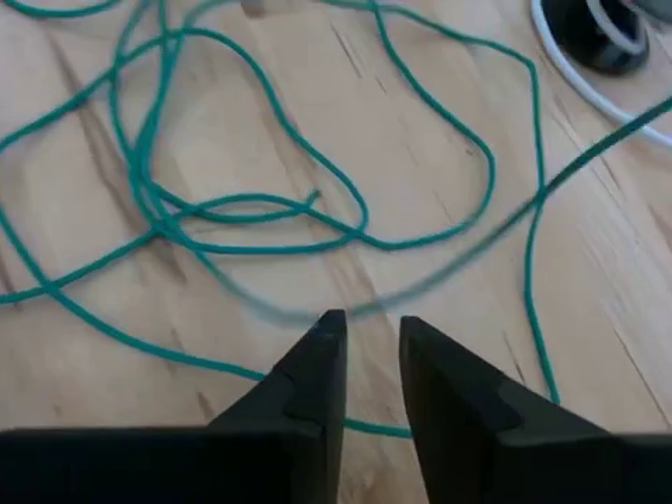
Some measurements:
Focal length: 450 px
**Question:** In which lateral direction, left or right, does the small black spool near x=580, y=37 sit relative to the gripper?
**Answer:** right

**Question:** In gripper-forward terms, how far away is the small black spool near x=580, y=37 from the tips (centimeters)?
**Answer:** 14.2

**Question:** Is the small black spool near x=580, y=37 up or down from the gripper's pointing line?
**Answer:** up

